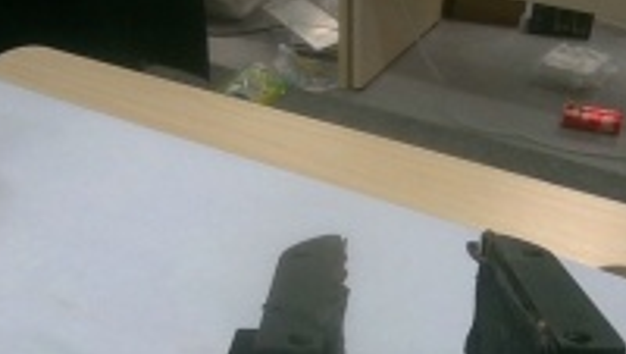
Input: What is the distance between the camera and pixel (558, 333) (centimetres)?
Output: 7.2 centimetres
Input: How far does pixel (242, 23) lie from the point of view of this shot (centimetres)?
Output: 233.4 centimetres
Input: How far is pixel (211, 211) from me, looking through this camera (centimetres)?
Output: 39.5 centimetres
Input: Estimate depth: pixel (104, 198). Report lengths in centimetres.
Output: 40.9 centimetres
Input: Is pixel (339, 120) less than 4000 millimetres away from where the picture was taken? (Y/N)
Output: Y
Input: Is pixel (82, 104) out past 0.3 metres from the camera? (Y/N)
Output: Y
